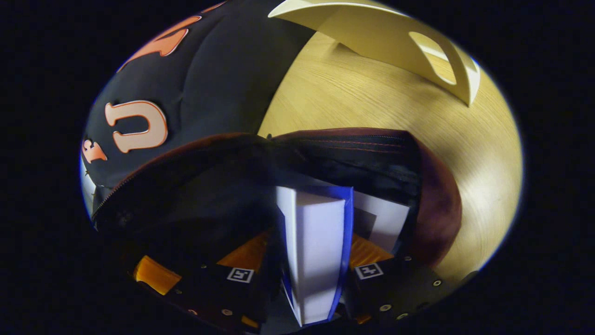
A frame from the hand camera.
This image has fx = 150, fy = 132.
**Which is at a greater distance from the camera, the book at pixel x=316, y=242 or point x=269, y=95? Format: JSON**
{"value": "point x=269, y=95"}

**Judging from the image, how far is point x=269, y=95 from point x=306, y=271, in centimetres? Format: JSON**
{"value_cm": 55}

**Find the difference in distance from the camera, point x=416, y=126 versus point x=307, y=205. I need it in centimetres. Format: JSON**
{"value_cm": 5}

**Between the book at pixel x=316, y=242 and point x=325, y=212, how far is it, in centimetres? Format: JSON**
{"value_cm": 2}

